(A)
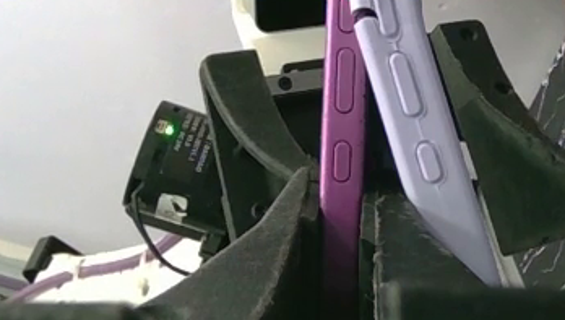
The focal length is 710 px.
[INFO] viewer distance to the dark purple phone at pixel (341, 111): 0.128 m
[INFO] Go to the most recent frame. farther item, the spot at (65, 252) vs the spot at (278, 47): the spot at (65, 252)
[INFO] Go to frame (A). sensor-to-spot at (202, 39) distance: 0.737 m
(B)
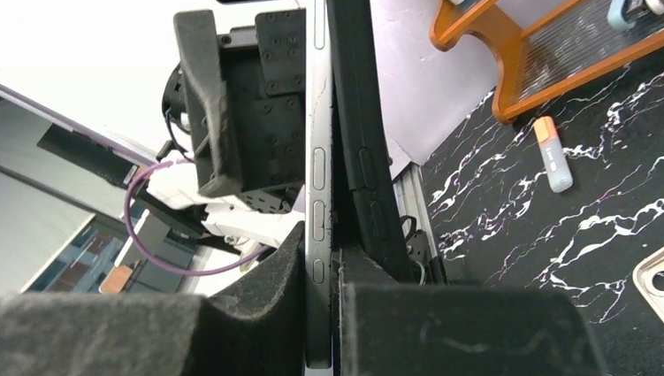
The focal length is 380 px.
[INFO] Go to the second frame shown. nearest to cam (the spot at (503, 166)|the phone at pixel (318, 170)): the phone at pixel (318, 170)
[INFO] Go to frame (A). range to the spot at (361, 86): 0.127 m
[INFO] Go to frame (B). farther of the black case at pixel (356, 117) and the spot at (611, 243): the spot at (611, 243)
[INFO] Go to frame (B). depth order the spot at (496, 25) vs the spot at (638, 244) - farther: the spot at (496, 25)
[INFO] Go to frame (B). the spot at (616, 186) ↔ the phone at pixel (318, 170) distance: 0.377 m
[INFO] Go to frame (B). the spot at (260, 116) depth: 0.213 m
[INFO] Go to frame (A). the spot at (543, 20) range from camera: 0.701 m
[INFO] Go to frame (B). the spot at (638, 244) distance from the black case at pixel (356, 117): 0.335 m
